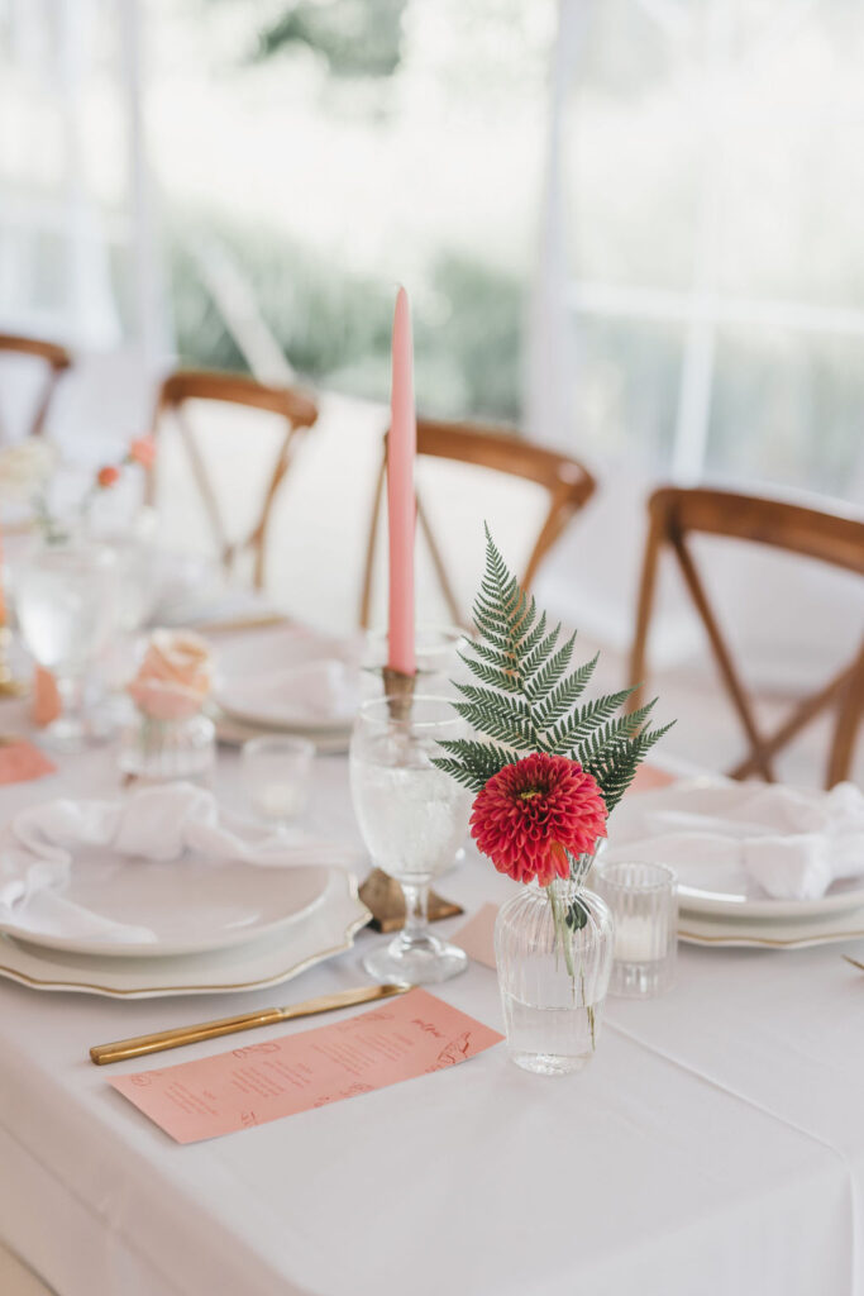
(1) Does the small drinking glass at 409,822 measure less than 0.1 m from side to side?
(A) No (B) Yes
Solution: (B) Yes
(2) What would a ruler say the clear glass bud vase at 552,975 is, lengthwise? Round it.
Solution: 0.1 m
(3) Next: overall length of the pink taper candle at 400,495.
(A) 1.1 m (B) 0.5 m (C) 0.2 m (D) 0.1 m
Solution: (C) 0.2 m
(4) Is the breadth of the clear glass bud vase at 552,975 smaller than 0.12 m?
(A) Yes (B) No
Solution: (A) Yes
